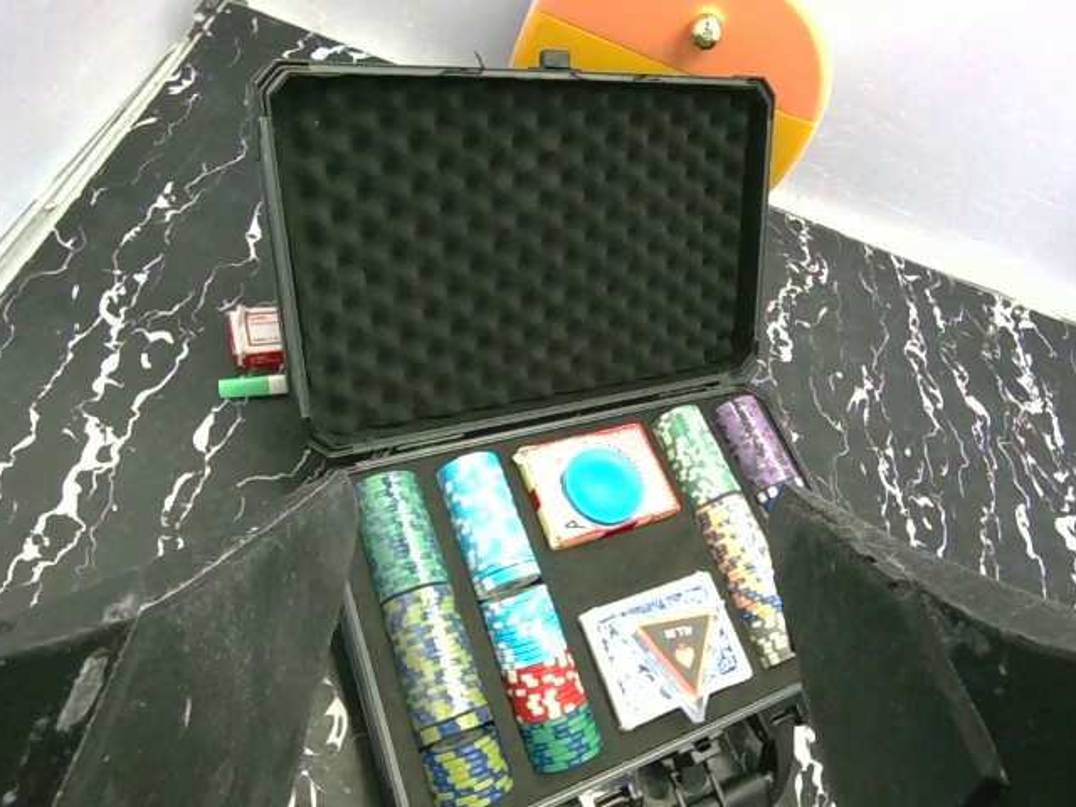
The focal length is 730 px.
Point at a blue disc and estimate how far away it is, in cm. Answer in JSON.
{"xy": [607, 483], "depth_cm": 44.8}
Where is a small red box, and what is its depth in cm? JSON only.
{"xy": [256, 333], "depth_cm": 47.8}
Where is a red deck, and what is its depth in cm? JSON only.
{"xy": [548, 516], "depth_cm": 43.3}
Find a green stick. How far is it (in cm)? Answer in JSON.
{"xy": [251, 385], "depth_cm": 46.8}
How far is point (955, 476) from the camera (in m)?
0.647
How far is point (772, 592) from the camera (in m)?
0.445
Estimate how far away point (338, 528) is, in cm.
13.9
